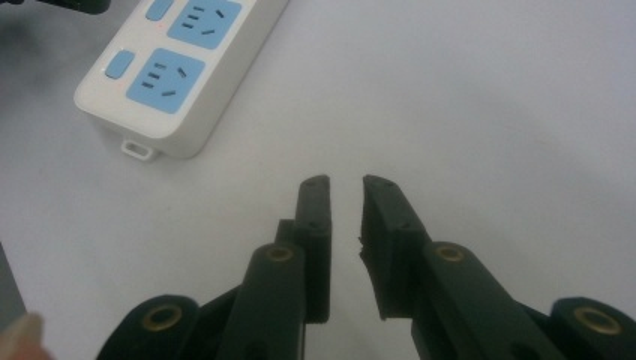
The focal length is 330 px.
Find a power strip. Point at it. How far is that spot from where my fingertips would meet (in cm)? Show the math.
Where the fingertips would meet: at (343, 198), depth ~ 11.2 cm
Power strip: at (158, 86), depth ~ 17.1 cm
Forward = object depth - fingertip depth = 17.1 - 11.2 = 5.9 cm
Right of the fingertips ~ -9.3 cm
Down from the fingertips ~ -5.6 cm
Total distance = sqrt(forward**2 + right**2 + down**2) = sqrt(5.9**2 + (-9.3)**2 + (-5.6)**2) = 12.4 cm
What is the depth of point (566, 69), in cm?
18.2
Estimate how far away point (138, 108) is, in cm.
16.8
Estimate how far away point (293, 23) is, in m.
0.212
